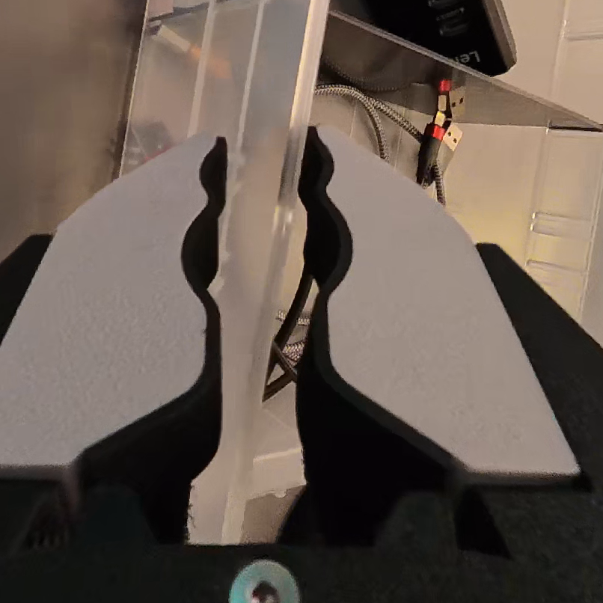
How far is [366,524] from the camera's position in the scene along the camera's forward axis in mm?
272

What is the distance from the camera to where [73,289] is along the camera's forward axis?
8.4 centimetres

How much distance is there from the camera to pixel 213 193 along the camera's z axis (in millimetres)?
110

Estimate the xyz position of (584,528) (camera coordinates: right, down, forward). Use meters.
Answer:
(0.027, 0.020, 0.066)

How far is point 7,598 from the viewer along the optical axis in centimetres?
5.4

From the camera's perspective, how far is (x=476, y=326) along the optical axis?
8.4 cm

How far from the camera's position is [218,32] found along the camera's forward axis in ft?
0.466

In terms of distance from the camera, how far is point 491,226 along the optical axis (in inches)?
13.04

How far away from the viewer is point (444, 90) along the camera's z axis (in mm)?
244

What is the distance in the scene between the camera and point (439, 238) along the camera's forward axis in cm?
9.6
